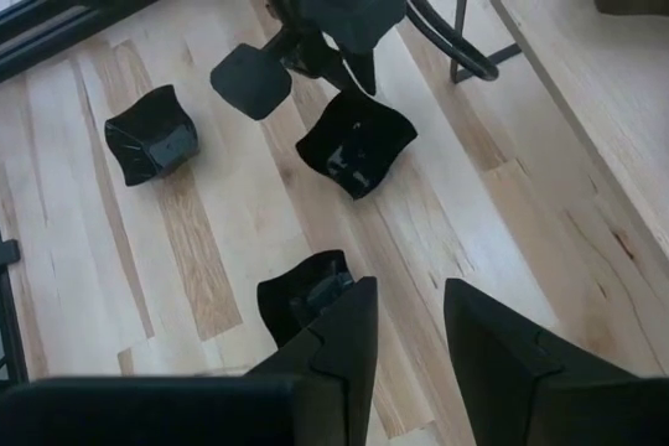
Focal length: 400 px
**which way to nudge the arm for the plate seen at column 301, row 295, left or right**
left

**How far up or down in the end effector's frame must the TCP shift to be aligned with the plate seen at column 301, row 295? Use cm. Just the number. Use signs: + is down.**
12.8

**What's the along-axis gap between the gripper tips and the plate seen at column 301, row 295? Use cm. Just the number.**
22.2

